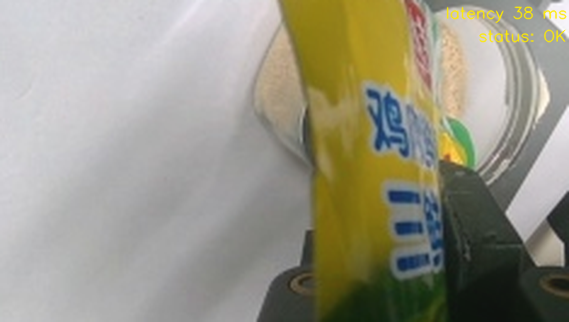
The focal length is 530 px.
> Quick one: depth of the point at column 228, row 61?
About 21.0 cm
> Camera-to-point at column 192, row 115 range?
About 21.2 cm
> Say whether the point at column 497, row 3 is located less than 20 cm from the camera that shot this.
Yes
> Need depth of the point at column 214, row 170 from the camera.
About 22.1 cm
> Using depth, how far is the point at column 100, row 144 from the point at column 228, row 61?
About 5.7 cm
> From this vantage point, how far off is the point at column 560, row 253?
About 32.9 cm
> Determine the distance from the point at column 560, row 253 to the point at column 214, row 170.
About 24.5 cm
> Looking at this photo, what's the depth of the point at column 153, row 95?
About 20.6 cm
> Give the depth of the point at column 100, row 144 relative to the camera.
About 20.6 cm
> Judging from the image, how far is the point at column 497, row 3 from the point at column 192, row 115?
About 11.9 cm
